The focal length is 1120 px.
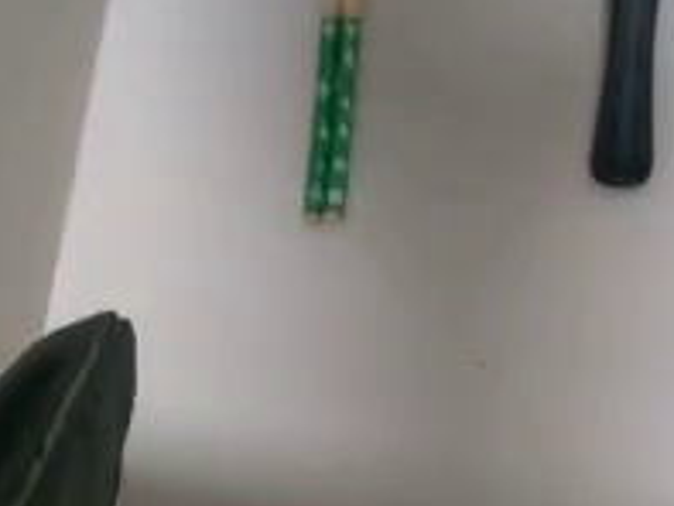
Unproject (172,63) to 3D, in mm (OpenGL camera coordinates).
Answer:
(-59, 68, -429)

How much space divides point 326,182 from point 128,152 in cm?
7.4

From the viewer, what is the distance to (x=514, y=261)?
405mm

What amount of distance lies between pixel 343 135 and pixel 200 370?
10.0 cm

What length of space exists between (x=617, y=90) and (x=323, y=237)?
0.118m

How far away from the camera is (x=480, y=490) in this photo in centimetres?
39.0

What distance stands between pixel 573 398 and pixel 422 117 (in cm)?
11.7

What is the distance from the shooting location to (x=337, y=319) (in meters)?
0.409

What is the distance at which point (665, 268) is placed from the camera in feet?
1.302

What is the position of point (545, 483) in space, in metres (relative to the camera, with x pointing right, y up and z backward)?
(0.074, -0.082, -0.387)

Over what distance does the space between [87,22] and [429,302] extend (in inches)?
6.16

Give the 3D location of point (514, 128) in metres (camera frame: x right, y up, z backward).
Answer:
(0.066, 0.045, -0.413)

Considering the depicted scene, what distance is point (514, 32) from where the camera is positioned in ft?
1.373

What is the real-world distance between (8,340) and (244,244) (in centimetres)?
8.7

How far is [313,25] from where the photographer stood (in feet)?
1.396

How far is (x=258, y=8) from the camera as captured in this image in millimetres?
429

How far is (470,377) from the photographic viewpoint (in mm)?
399

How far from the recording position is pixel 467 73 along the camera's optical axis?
41.9 centimetres
